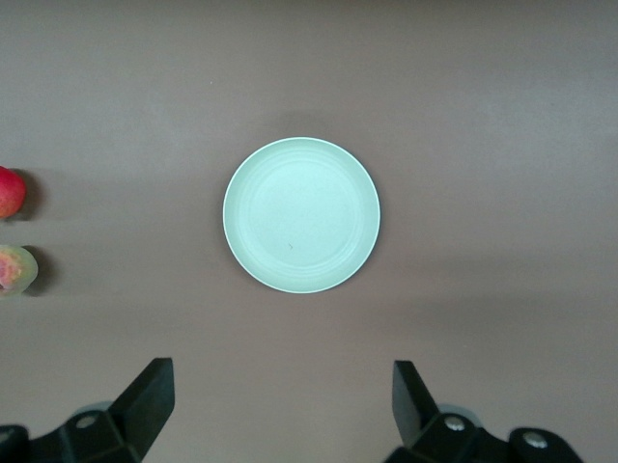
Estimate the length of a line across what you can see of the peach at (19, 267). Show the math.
True size ≈ 6.8 cm
Edges: (19, 247), (19, 293)
Size in pixels = 293 - 247 = 46 px
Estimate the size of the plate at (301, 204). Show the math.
True size ≈ 22.5 cm
Edges: (223, 215), (379, 215)
Size in pixels = 379 - 223 = 156 px
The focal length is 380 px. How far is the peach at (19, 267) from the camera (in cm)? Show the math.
Distance from the camera = focal length × true size / size in pixels = 380 × 6.8 / 46 = 56.2 cm
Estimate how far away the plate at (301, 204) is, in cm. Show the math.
Distance from the camera = focal length × true size / size in pixels = 380 × 22.5 / 156 = 54.8 cm
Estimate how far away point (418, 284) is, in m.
0.565
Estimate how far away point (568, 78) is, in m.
0.525
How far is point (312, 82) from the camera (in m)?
0.532
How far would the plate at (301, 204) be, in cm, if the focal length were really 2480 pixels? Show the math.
Distance from the camera = focal length × true size / size in pixels = 2480 × 22.5 / 156 = 357.7 cm
